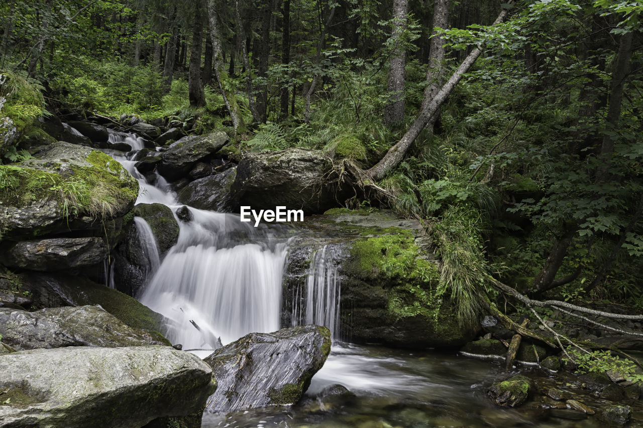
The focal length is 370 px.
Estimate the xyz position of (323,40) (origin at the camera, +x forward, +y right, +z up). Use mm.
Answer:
(11727, 55, 5447)

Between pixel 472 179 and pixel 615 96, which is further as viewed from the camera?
pixel 472 179

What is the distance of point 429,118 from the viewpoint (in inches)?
340

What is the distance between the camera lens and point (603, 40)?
5492 mm

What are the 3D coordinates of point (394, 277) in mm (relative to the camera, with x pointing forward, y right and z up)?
(6016, 1175, -1018)

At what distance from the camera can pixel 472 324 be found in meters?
5.85

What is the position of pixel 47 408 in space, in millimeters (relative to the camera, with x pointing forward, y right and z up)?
(2041, -1495, -1063)

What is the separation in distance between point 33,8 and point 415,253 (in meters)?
9.03

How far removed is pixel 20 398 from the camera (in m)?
2.06

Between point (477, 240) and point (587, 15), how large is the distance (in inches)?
142

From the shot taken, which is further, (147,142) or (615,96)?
(147,142)

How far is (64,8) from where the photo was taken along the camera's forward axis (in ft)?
25.9

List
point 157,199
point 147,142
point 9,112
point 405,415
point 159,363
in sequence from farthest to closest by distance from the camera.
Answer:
point 147,142
point 157,199
point 9,112
point 405,415
point 159,363

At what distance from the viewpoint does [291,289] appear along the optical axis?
21.2 ft

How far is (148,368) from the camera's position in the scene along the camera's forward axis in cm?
257

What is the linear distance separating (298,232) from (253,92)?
7.01 m

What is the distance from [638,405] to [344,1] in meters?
15.1

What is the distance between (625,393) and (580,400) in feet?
2.21

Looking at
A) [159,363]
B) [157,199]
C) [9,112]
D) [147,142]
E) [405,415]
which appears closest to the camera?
[159,363]

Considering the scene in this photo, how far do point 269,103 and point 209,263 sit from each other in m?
9.45

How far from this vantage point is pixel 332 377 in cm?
499

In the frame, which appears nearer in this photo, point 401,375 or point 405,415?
point 405,415

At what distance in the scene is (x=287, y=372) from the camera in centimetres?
426
